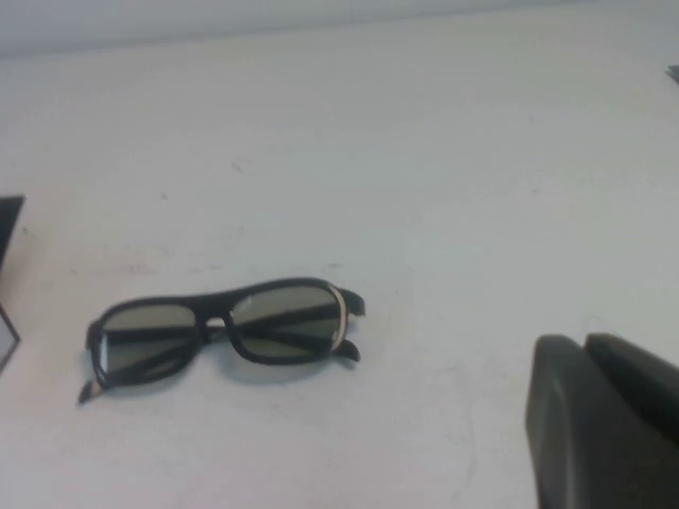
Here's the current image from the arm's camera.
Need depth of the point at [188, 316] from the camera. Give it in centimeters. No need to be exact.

36 cm

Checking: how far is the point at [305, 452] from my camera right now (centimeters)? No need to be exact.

31 cm

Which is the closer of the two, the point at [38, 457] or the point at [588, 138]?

the point at [38, 457]

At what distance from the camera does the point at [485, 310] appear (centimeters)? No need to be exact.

37 cm

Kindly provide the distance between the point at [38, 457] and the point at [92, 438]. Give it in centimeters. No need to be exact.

3 cm

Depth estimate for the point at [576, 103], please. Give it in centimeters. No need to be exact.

56 cm

